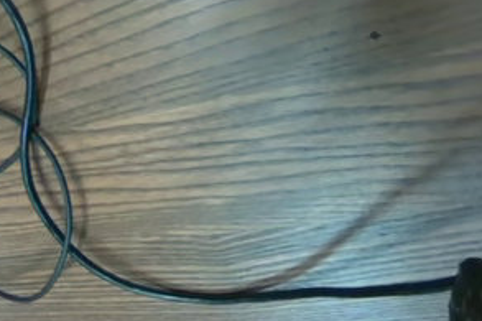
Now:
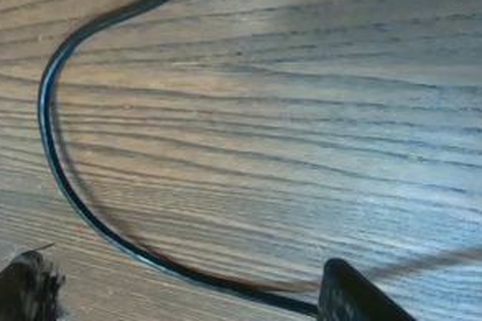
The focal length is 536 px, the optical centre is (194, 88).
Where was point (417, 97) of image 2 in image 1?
[164, 131]
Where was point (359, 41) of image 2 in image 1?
[125, 103]
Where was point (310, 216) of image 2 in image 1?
[130, 226]
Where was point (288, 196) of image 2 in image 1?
[113, 215]
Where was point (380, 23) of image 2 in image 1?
[133, 90]
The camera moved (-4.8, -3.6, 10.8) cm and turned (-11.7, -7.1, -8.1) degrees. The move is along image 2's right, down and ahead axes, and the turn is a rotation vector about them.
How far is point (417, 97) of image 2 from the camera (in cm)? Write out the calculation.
Same point in image 1: (164, 131)
Lens distortion: small
Without the rotation = (164, 131) rotated by (11.7, 7.1, 8.1) degrees = (233, 21)
Shift in x = 233 - 417 = -184 px
Pixels from centre = 233 - 194 = 39 px
Depth = (focal length × move right - pixels from centre × move ahead) / shift = (536 × (-4.8) - 39 × 10.8) / (-184) = (-2572.8 - 421.2) / (-184) = -2994 / (-184) = 16.3 cm
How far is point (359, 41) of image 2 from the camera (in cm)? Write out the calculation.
Same point in image 1: (125, 103)
Lens distortion: small
Without the rotation = (125, 103) rotated by (11.7, 7.1, 8.1) degrees = (198, -12)
Shift in x = 198 - 359 = -161 px
Pixels from centre = 198 - 194 = 4 px
Depth = (focal length × move right - pixels from centre × move ahead) / shift = (536 × (-4.8) - 4 × 10.8) / (-161) = (-2572.8 - 43.2) / (-161) = -2616 / (-161) = 16.2 cm
